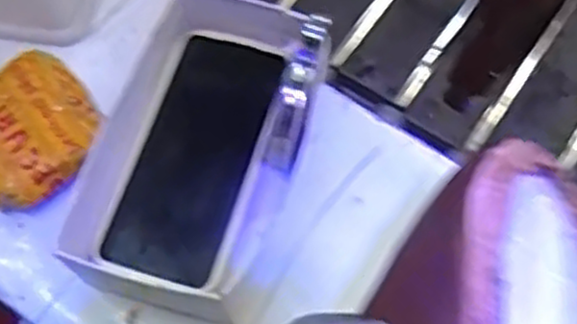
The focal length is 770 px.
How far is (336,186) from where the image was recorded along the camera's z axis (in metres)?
0.480

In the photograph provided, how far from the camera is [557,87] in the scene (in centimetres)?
73.6

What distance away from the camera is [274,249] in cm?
45.9

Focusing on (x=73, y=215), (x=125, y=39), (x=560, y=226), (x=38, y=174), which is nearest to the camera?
(x=560, y=226)

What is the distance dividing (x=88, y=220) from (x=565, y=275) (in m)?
0.265

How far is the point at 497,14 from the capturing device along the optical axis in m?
0.541

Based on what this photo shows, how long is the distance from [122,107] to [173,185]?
0.056 m

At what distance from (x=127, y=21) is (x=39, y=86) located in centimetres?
8.9

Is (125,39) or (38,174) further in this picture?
(125,39)

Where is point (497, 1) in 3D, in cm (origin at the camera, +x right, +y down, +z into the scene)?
(14.5, -11.1, 53.4)

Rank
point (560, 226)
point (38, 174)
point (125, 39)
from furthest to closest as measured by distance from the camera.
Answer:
point (125, 39)
point (38, 174)
point (560, 226)

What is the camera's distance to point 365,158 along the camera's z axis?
48.7 cm

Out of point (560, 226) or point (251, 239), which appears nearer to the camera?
point (560, 226)

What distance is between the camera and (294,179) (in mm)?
479

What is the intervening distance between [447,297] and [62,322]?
0.909 feet

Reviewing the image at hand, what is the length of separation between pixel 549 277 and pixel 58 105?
1.090 ft

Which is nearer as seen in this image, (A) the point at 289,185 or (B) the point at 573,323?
(B) the point at 573,323

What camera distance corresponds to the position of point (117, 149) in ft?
1.470

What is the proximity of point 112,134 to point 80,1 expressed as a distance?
0.135m

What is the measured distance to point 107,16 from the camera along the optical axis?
1.781 ft

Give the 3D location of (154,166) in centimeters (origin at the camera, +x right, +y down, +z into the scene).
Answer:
(-8.2, 0.3, 47.0)

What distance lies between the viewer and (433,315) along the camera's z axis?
25.2cm

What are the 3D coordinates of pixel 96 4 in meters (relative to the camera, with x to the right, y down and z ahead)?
(-0.133, -0.109, 0.536)
